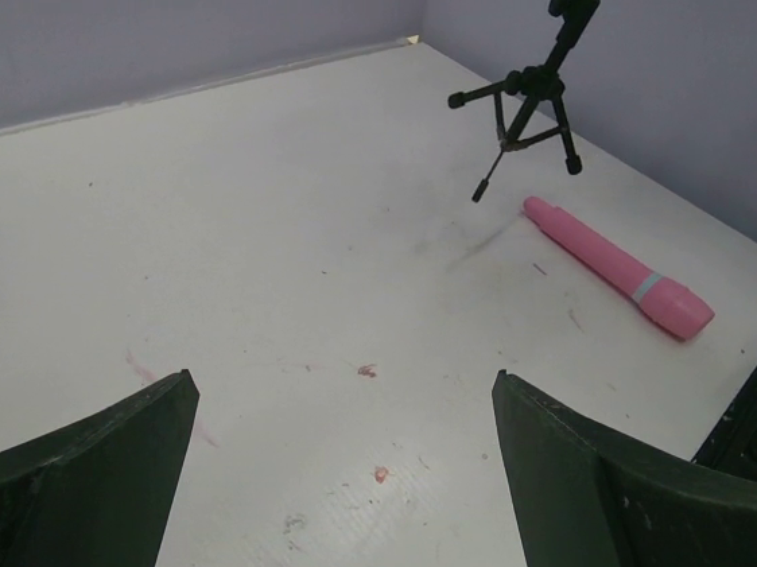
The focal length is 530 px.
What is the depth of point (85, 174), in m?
0.554
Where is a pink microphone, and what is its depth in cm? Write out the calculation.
Position in the image: (663, 298)
Endpoints: (528, 198), (702, 328)
Size in pixels = √((702 − 528)² + (328 − 198)²) = 217 px
Physical size ≈ 23.3 cm
Depth = focal length × physical size ÷ size in pixels = 530 × 23.3 ÷ 217 = 56.9 cm
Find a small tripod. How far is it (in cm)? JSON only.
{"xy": [538, 82], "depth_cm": 48.6}
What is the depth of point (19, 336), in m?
0.415
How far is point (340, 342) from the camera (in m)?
0.465
